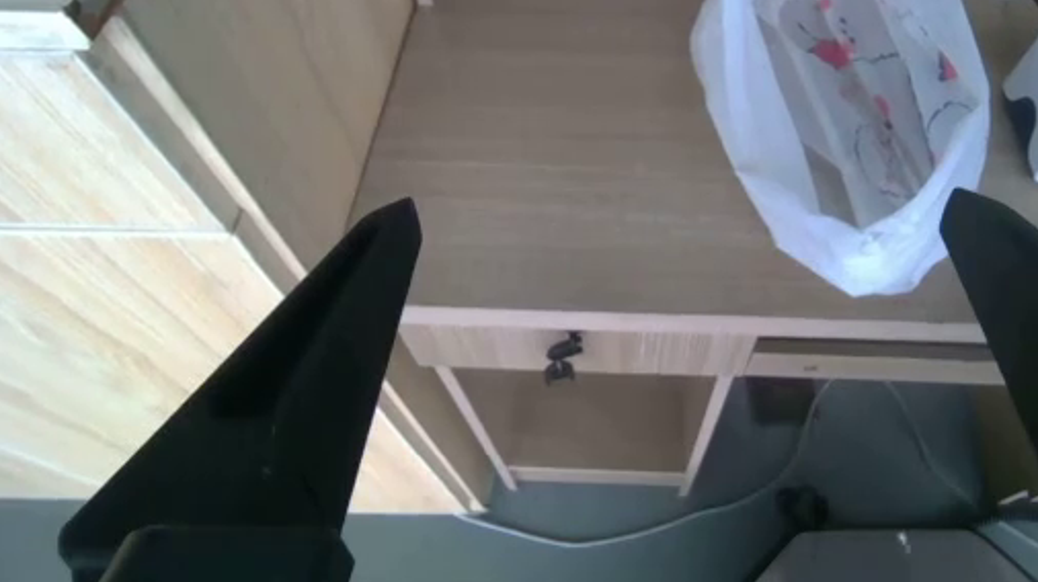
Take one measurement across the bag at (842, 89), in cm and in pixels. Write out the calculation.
True span ≈ 19.4 cm
Endpoints: (720, 138), (973, 37)
Apparent span = √((973 - 720)² + (138 - 37)²) = 272 px
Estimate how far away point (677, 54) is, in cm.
62.3
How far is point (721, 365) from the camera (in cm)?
58.7
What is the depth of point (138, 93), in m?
0.306
